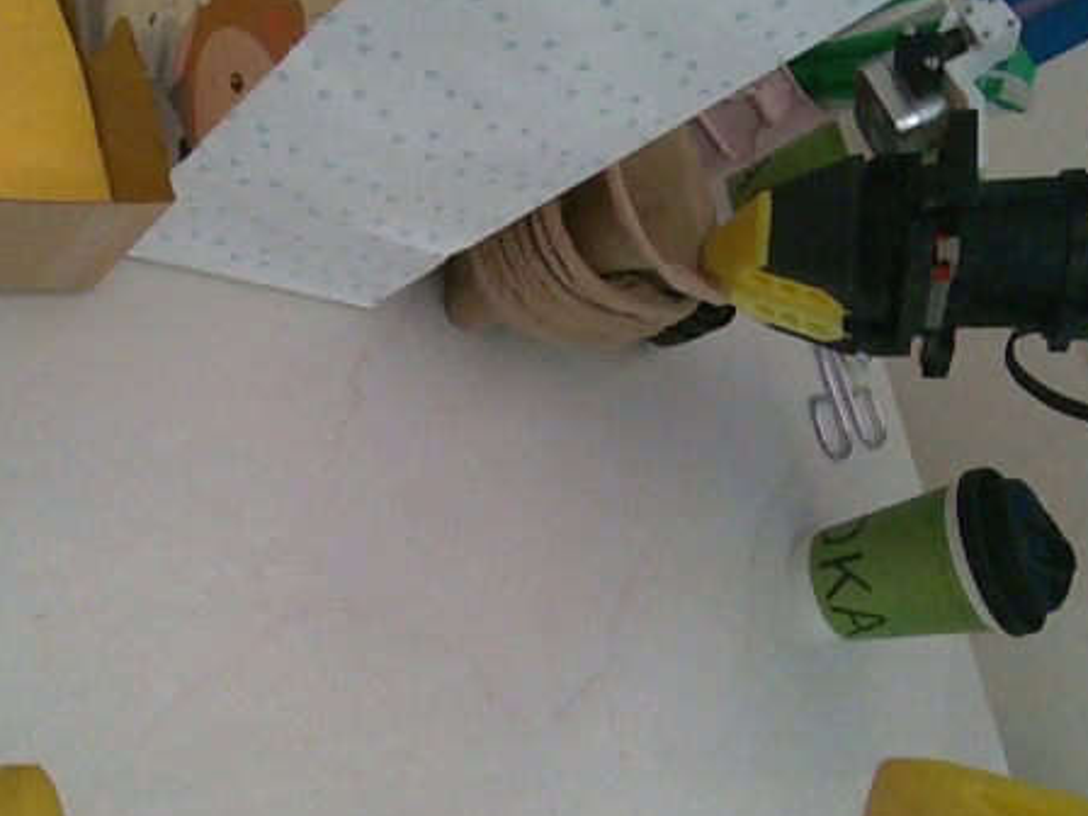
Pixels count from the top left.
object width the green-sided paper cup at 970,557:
7.2 cm
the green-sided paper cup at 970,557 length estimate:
12.9 cm
